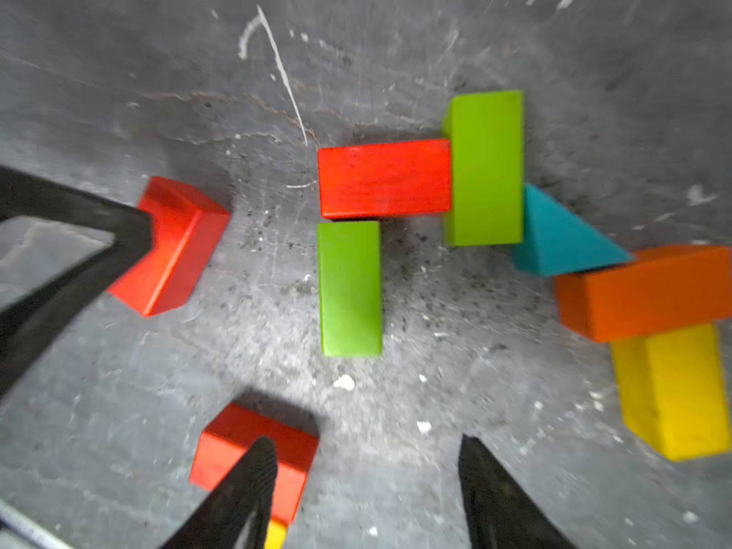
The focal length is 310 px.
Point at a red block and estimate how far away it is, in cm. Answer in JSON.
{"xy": [392, 180], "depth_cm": 13.7}
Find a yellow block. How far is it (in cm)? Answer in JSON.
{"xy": [670, 380], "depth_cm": 13.8}
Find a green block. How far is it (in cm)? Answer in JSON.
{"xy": [484, 122], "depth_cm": 13.1}
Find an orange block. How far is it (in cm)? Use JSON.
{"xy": [673, 290], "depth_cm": 13.3}
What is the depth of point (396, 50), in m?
0.16
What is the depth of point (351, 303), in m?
0.14
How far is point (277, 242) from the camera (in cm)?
17.4
